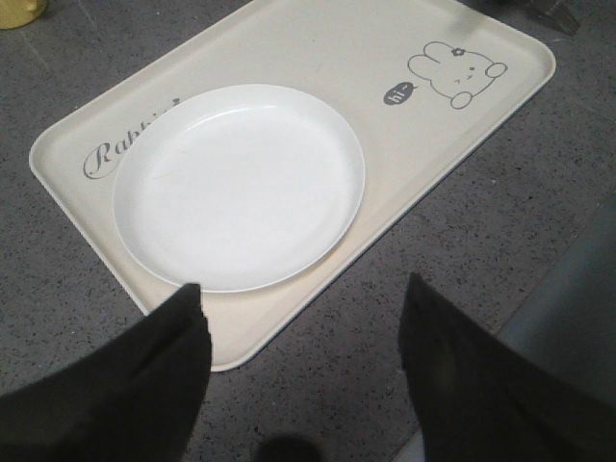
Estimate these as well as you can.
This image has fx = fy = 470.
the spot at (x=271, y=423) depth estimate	271mm
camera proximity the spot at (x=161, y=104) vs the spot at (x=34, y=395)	the spot at (x=34, y=395)
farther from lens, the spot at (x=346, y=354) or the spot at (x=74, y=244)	the spot at (x=74, y=244)
